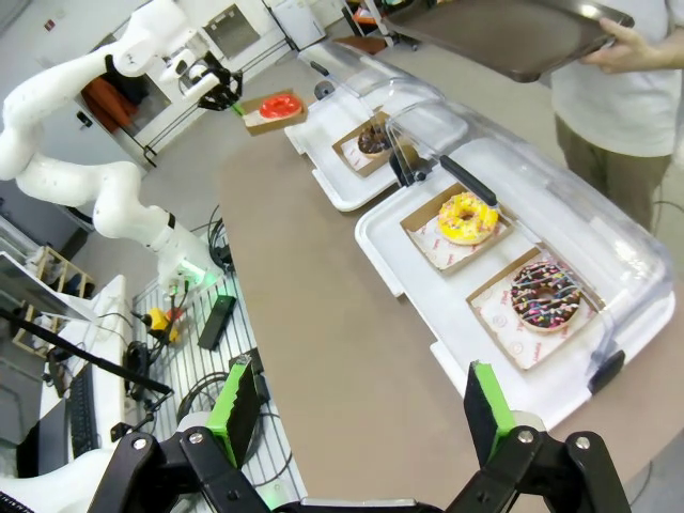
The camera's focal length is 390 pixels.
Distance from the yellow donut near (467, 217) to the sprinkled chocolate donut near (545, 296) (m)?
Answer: 0.187
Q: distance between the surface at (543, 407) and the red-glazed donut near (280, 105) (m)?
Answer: 0.766
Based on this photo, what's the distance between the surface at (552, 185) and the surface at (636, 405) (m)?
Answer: 0.339
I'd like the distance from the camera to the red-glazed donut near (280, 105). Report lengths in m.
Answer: 0.808
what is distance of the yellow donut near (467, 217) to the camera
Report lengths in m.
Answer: 0.573
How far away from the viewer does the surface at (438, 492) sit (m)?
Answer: 0.406
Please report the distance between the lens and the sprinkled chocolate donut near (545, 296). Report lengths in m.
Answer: 0.436
